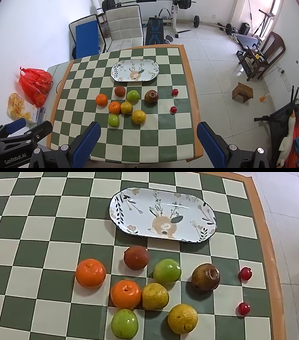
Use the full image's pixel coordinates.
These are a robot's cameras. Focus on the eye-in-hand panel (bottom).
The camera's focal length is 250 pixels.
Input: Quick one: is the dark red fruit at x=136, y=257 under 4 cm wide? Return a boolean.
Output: false
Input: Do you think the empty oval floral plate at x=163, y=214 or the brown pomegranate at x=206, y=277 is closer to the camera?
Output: brown pomegranate
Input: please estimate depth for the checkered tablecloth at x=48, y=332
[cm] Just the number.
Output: 52.3
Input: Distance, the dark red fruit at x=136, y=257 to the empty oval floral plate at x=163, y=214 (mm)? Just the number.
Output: 180
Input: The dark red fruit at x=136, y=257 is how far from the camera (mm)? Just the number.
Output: 539
